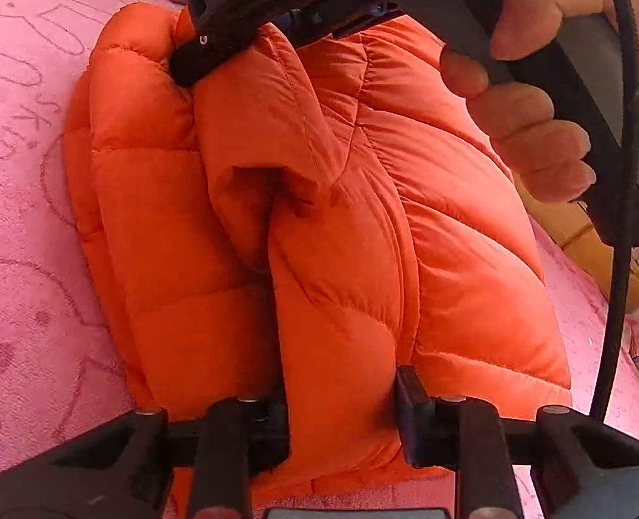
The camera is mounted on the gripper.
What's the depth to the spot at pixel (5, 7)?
Approx. 20.6 cm
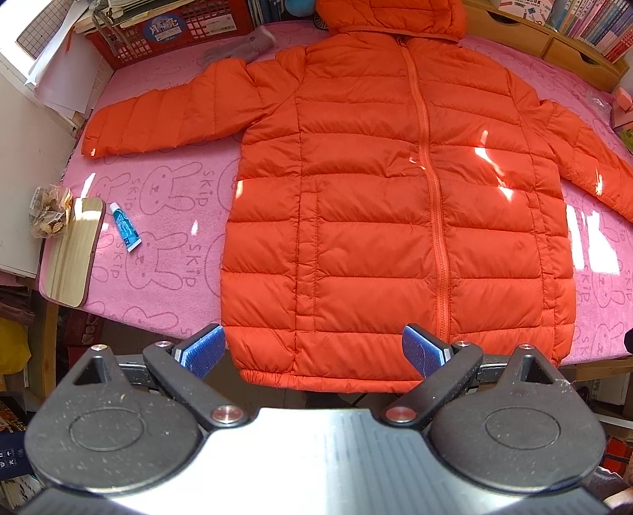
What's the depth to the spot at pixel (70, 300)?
Approx. 34.1 cm
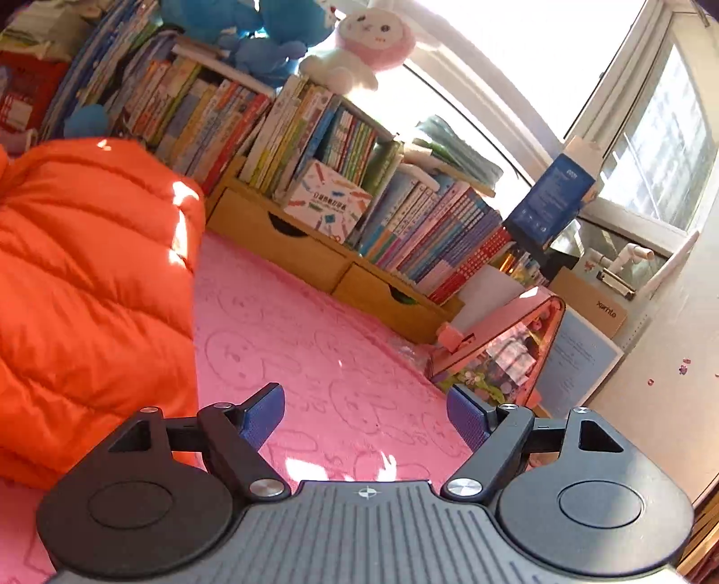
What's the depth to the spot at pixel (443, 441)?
Approx. 38.3 cm
